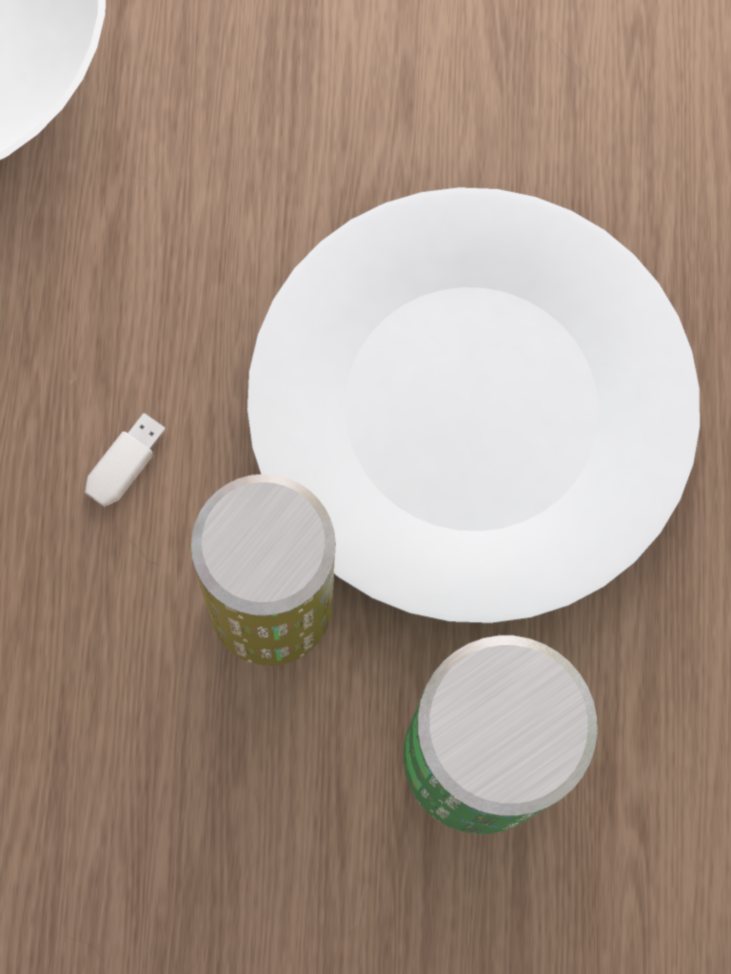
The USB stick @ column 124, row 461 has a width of 1.7 centimetres.
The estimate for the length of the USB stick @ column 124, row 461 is 4.4 centimetres.
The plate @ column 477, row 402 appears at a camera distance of 84.0 centimetres.
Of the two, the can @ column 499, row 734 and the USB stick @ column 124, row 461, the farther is the USB stick.
